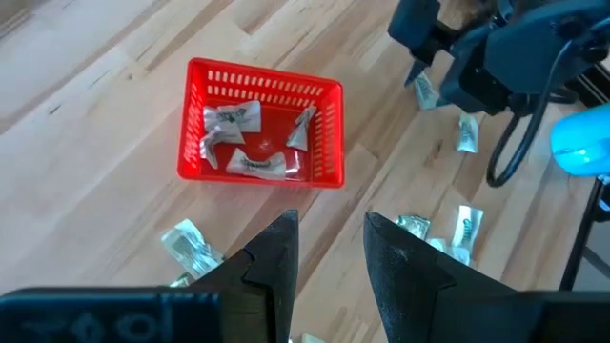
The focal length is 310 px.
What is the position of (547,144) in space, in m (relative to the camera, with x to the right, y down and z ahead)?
(0.385, -0.048, 0.488)

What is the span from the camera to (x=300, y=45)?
0.383 meters

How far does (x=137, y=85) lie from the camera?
313 millimetres

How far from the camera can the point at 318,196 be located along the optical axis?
0.350 m

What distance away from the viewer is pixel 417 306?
70 millimetres

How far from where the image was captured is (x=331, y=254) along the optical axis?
0.342 m

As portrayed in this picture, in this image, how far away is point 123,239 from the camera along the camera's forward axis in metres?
0.284

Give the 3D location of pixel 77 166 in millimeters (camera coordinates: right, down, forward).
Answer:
(-213, -8, 283)

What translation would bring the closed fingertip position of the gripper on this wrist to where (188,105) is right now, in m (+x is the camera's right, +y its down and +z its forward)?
(-0.114, -0.079, 0.159)

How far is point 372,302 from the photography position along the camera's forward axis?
1.134 feet

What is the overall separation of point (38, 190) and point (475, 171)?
49.9 centimetres

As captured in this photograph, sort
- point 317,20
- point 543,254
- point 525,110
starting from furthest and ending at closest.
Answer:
point 543,254
point 317,20
point 525,110

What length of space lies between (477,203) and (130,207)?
420 mm

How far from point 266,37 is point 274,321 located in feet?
1.191

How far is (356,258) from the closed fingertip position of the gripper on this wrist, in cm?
25.7

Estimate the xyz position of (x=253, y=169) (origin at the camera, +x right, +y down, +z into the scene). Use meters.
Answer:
(-0.056, -0.006, 0.321)

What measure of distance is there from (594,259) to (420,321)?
58.4 cm

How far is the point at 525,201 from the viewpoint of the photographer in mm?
449

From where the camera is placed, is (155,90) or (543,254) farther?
(543,254)

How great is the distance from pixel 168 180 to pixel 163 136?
45 millimetres

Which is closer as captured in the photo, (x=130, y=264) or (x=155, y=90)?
(x=130, y=264)

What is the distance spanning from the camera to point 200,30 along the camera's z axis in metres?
0.345

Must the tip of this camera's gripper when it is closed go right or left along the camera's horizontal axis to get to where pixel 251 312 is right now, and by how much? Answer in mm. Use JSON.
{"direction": "left", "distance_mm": 19}

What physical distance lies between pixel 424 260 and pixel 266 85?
0.280 metres

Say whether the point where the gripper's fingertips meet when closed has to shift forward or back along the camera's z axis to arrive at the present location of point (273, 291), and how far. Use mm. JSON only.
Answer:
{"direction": "back", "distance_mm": 44}

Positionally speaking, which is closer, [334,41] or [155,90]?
[155,90]

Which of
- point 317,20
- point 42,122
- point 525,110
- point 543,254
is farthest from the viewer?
point 543,254
